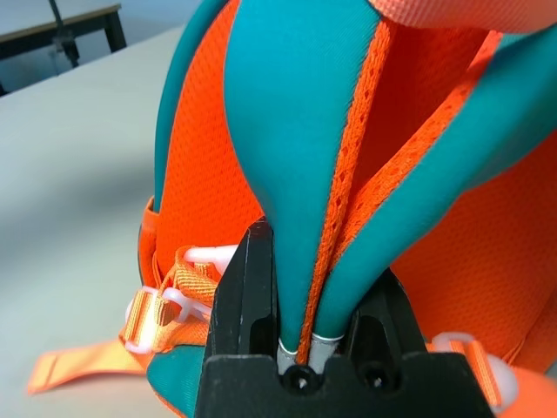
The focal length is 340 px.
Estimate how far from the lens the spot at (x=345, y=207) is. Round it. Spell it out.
three inches
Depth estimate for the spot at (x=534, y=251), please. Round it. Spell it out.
five inches
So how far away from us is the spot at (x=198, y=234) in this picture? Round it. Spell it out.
six inches
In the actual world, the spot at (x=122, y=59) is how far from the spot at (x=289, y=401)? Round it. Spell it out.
thirty-eight inches
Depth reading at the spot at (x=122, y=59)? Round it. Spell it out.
thirty-three inches
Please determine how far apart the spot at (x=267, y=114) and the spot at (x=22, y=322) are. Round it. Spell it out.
thirteen inches
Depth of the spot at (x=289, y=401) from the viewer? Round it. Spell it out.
two inches
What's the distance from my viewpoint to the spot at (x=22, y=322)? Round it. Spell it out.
eleven inches
